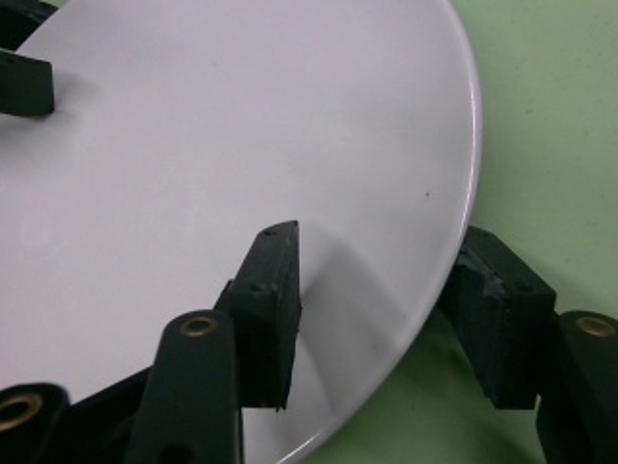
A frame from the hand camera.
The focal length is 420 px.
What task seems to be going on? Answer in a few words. Gripping a plate's edge
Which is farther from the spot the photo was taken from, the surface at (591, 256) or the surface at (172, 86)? the surface at (172, 86)
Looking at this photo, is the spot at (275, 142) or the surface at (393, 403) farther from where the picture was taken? the spot at (275, 142)
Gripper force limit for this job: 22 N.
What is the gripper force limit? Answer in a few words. 22 N
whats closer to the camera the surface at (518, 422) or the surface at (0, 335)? the surface at (518, 422)
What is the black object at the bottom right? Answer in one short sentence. It is one of the gripper's fingers.
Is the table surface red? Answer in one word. No
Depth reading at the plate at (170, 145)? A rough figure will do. 15 cm
